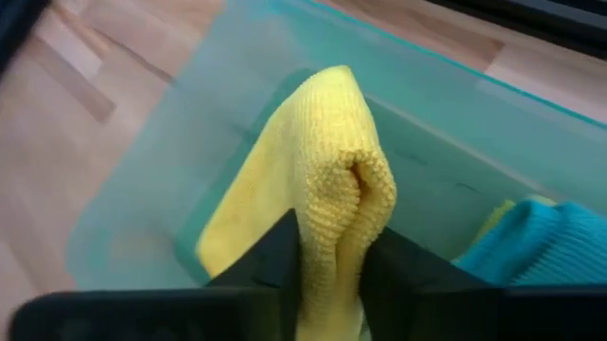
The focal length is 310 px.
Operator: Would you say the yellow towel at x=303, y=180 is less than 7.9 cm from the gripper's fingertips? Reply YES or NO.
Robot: YES.
